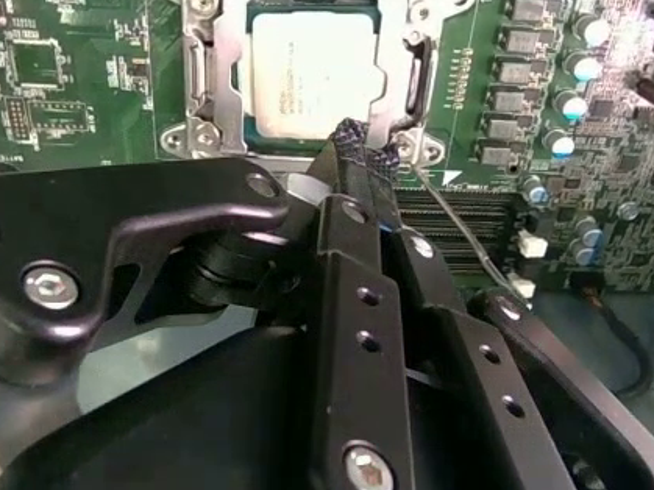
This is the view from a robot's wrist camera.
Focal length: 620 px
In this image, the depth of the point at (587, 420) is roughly 10.0 cm.
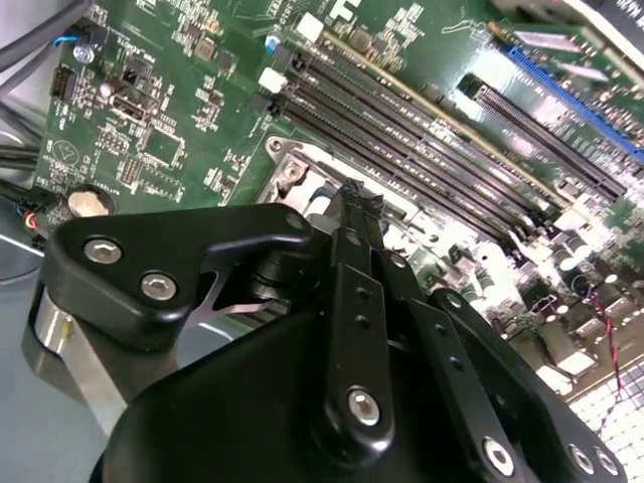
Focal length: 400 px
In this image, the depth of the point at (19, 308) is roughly 19.0 cm.
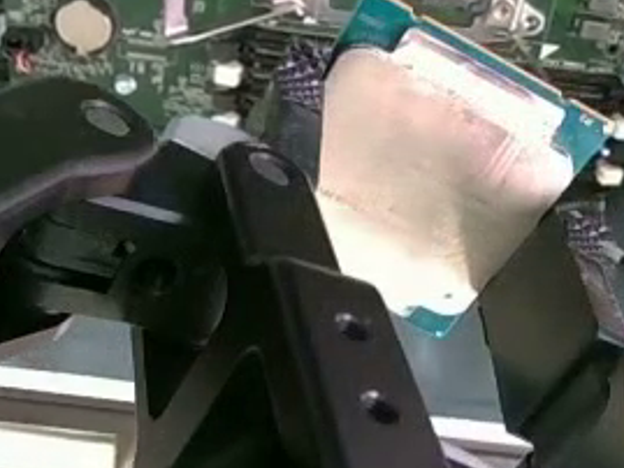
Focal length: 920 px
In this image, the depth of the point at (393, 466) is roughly 7.2 cm.
